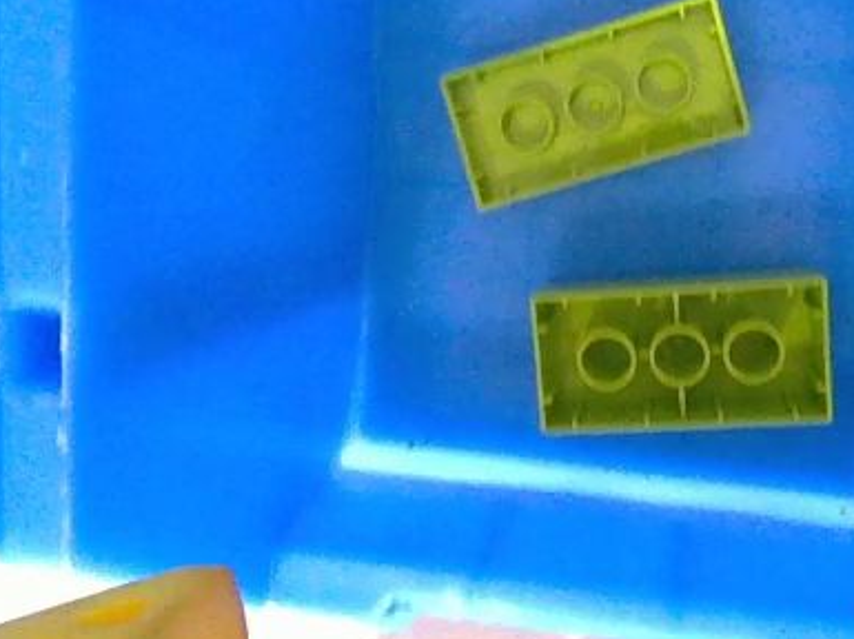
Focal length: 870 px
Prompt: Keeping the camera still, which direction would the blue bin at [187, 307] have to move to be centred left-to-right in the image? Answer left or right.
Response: right

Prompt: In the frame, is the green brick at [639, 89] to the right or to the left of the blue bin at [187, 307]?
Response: right

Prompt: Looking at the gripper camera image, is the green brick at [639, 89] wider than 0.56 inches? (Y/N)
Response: Y

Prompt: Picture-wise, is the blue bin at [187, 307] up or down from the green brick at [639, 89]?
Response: down

